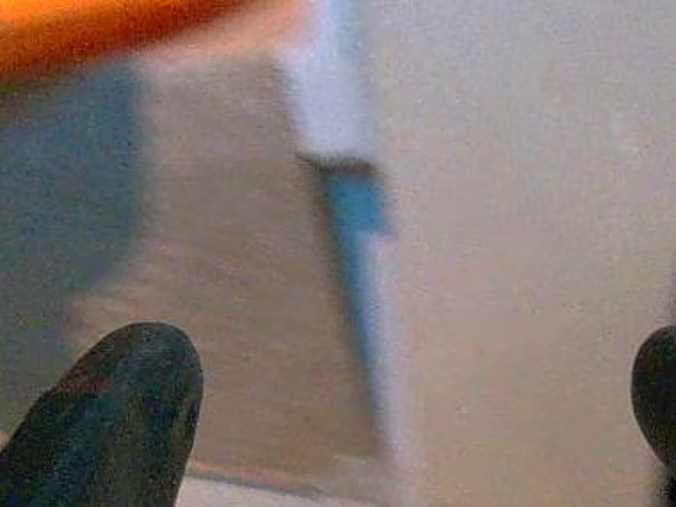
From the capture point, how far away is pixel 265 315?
294 millimetres

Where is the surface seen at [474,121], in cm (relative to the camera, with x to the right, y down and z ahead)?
(4.2, -4.0, 22.2)

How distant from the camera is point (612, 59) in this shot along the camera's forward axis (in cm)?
19.8

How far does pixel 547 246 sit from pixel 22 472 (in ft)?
0.644

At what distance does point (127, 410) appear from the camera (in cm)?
7.8

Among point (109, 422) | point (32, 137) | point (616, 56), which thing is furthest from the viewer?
point (32, 137)

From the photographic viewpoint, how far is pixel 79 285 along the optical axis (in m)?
0.319

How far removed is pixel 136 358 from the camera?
0.088m

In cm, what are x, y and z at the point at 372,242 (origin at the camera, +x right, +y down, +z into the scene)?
(1.3, -0.4, 26.1)

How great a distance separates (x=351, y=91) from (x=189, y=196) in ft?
0.253

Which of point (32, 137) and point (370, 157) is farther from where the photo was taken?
point (32, 137)

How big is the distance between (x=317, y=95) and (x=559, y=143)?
7.8 cm

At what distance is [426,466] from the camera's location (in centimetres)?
31.4

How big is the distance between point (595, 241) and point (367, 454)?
0.154 metres

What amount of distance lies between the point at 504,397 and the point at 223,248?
0.123 m

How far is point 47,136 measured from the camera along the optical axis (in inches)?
10.88

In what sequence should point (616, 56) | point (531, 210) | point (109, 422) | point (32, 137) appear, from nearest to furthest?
point (109, 422) < point (616, 56) < point (531, 210) < point (32, 137)

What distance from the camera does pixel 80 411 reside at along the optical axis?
0.075 m

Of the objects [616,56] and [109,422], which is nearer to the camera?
[109,422]

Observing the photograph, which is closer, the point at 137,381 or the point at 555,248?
the point at 137,381

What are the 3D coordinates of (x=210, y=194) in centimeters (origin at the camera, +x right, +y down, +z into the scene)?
(-4.6, -2.1, 26.9)

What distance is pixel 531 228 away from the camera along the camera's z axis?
0.233 meters

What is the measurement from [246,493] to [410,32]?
10.15 inches
